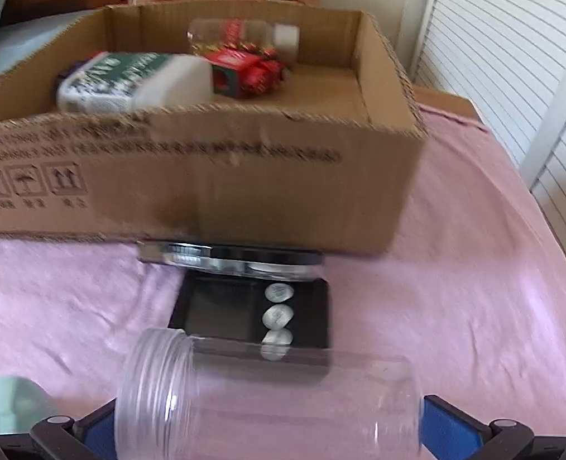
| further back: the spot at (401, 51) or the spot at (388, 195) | spot at (401, 51) |
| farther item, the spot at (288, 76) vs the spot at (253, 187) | spot at (288, 76) |
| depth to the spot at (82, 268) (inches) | 7.9 |
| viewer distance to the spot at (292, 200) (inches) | 7.5 |
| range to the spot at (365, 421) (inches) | 4.3 |
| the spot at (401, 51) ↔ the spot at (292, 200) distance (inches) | 48.4 |
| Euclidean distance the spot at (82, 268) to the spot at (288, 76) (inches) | 9.5 |
